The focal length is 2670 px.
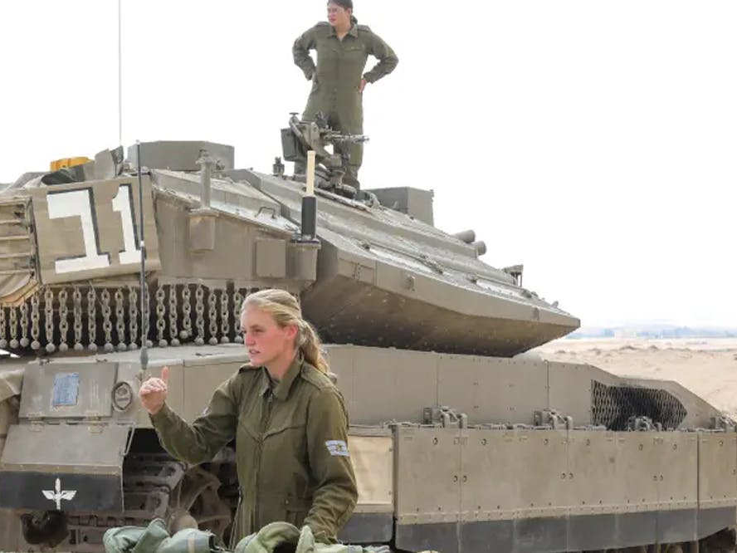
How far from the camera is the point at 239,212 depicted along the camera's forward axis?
1652 cm

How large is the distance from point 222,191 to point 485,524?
9.90 feet

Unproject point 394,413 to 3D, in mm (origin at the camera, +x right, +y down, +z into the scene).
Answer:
(168, 877, 17134)

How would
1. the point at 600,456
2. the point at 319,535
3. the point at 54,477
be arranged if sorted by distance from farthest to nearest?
1. the point at 600,456
2. the point at 54,477
3. the point at 319,535

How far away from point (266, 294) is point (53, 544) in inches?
246

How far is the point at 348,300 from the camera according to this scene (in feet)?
57.0

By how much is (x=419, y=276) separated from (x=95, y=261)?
3.65m

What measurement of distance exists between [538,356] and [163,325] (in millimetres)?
7052

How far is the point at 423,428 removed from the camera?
17.0 m

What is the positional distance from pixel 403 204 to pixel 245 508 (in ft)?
46.4

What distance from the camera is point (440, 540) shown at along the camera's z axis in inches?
674

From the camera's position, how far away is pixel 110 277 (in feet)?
50.1

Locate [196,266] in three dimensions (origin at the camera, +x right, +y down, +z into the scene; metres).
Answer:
(-1.02, -0.06, 15.78)

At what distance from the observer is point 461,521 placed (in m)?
17.4

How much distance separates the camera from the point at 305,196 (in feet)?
54.2

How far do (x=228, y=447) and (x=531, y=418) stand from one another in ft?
16.3

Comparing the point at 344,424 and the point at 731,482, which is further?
the point at 731,482

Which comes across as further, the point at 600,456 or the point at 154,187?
the point at 600,456

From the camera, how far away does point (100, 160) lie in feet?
51.3

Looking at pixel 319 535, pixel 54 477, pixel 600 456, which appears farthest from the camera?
pixel 600 456

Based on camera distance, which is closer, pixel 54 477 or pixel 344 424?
pixel 344 424

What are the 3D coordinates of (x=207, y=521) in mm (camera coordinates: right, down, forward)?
(-933, 1413, 15404)

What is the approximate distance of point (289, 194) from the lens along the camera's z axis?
18448 millimetres
